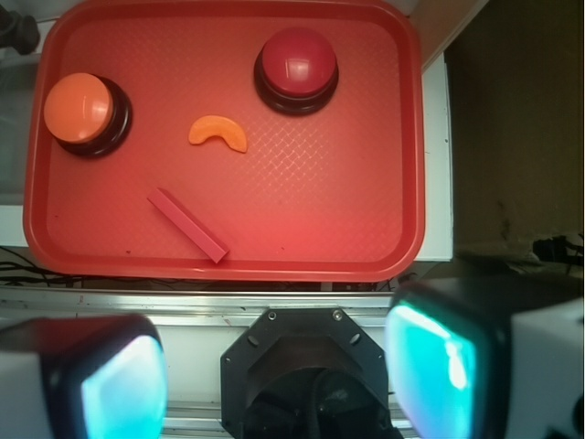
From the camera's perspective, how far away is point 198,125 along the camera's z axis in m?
0.313

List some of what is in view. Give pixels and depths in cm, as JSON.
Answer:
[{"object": "orange button", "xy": [83, 112], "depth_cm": 29.0}, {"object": "red dome button", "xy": [295, 67], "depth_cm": 28.9}, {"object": "red tray", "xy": [366, 228], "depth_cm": 31.6}, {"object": "small orange crescent", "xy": [218, 133], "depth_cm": 31.3}, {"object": "red rectangular block", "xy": [186, 224], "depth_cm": 29.1}]

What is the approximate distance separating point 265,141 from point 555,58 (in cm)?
29.0

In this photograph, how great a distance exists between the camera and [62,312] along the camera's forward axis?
0.997 ft

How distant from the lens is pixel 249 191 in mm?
316

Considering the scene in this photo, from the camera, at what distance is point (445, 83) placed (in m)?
0.335

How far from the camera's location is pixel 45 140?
30.8 cm

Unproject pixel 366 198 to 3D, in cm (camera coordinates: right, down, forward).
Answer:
(9.4, -2.7, 31.8)

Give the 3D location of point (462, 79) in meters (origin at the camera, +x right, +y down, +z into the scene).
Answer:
(0.214, -0.167, 0.332)

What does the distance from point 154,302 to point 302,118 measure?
245 mm

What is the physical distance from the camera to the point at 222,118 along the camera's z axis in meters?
0.312

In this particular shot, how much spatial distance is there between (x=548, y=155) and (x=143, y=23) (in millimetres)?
451

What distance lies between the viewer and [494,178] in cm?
32.2

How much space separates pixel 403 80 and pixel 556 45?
14.7 cm

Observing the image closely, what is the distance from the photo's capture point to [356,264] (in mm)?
312
